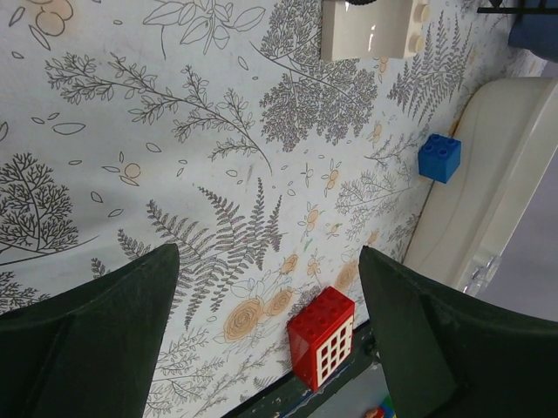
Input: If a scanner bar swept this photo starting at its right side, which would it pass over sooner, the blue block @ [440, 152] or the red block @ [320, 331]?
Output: the blue block
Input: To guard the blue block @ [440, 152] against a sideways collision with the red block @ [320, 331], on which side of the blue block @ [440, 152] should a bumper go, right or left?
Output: left
